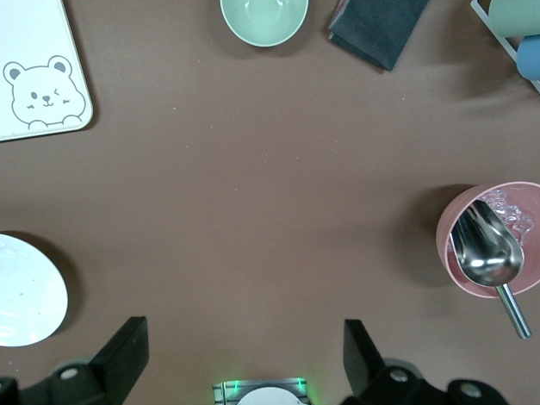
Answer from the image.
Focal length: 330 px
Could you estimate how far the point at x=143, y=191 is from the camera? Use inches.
The depth is 22.7 in.

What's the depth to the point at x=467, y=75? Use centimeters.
That's 54.0 cm.

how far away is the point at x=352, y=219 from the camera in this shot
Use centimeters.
Its depth is about 60.2 cm.

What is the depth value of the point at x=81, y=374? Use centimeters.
10.6 cm or so.

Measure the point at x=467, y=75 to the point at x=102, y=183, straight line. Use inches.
~24.9 in

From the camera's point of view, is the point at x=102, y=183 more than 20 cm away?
Yes

